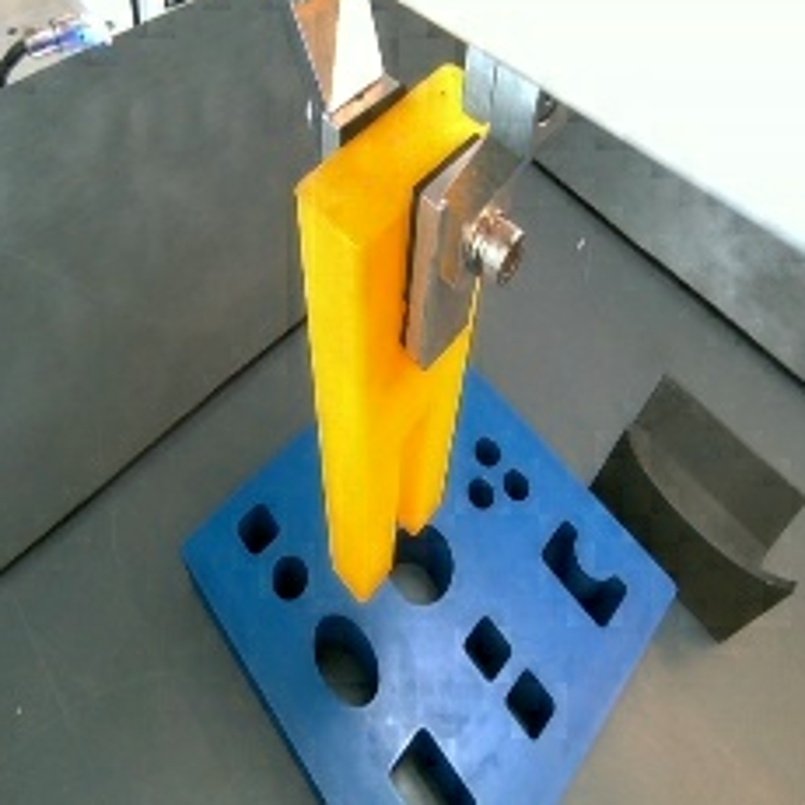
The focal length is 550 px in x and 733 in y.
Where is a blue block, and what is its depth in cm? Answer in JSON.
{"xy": [456, 705], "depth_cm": 31.2}
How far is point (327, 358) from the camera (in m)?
0.15
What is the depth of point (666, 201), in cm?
54.3
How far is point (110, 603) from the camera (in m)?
0.37
